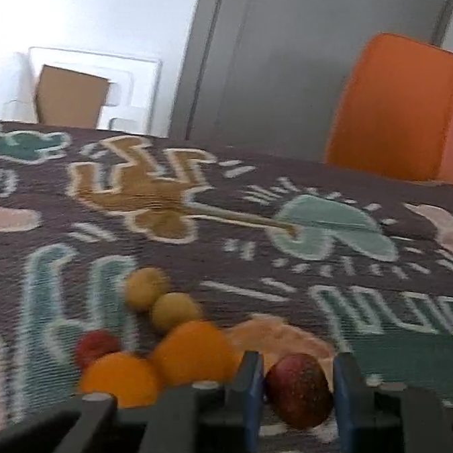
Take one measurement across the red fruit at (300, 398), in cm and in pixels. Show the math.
True size ≈ 2.1 cm
Endpoints: (286, 355), (310, 427)
Size in the image = √((310 − 286)² + (427 − 355)²) = 76 px
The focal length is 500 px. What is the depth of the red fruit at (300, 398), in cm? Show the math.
Depth = focal length × true size / size in the image = 500 × 2.1 / 76 = 13.8 cm
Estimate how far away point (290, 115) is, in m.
1.780
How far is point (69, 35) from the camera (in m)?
1.442
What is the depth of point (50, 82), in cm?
146.0
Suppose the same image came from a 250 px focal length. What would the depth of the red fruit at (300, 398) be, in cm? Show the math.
Depth = focal length × true size / size in the image = 250 × 2.1 / 76 = 6.9 cm
